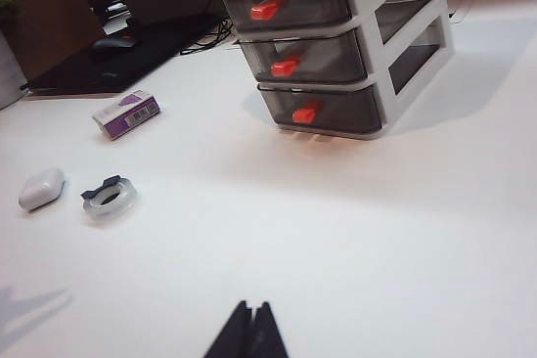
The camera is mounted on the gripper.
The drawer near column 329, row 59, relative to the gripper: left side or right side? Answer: Right
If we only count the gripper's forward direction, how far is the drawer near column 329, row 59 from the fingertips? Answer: Roughly 281 millimeters
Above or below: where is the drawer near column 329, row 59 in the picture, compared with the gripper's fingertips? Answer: Above
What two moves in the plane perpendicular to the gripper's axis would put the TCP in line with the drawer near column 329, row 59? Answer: 29 millimeters right, 45 millimeters down
